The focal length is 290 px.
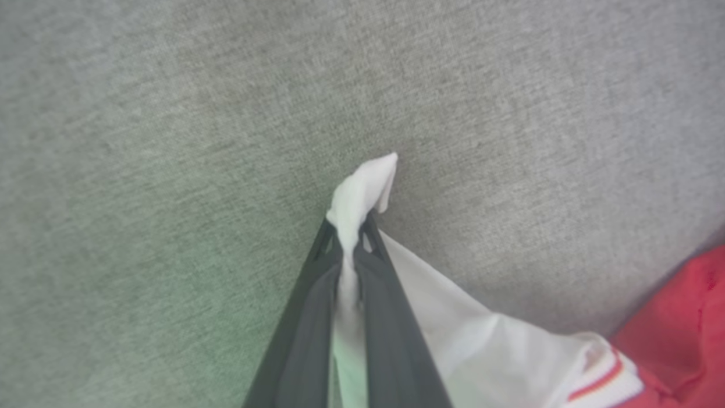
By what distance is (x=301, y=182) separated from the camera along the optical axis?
0.086 metres

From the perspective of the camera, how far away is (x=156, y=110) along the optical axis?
7.7 centimetres

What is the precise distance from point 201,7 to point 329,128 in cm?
4.6

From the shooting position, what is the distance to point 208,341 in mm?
98

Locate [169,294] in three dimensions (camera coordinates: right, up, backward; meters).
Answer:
(-0.062, -0.029, -0.092)

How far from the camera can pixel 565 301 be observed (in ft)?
0.365

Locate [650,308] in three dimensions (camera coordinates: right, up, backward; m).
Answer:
(0.118, -0.043, -0.112)

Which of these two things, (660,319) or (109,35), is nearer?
(109,35)

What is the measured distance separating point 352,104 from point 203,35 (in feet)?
0.145

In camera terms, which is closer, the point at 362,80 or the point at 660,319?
the point at 362,80

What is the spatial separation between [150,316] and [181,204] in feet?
0.136

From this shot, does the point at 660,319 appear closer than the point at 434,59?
No

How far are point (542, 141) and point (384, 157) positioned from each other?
0.174 feet

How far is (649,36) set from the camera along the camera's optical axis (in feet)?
0.283

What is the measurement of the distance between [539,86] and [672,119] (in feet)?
0.188

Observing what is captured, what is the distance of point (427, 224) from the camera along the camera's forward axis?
0.094 metres

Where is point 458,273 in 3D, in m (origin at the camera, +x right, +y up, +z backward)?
(0.034, -0.025, -0.101)

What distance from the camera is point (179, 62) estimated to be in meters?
0.075

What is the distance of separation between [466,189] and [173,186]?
0.296ft

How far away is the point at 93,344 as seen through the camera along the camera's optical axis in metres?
0.094

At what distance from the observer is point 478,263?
0.101 meters
